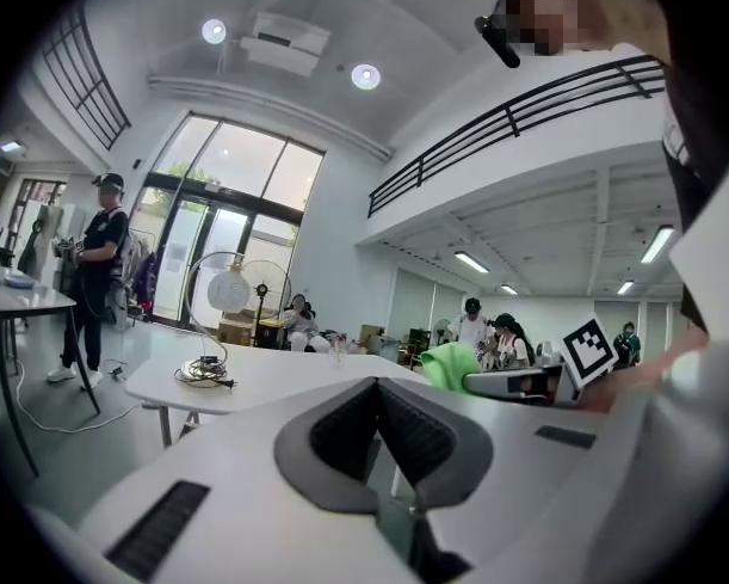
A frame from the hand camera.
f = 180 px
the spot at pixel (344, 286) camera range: 381 centimetres
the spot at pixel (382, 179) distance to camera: 402 centimetres
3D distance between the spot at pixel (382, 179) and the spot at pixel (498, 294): 545 centimetres
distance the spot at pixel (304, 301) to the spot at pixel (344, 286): 123 centimetres
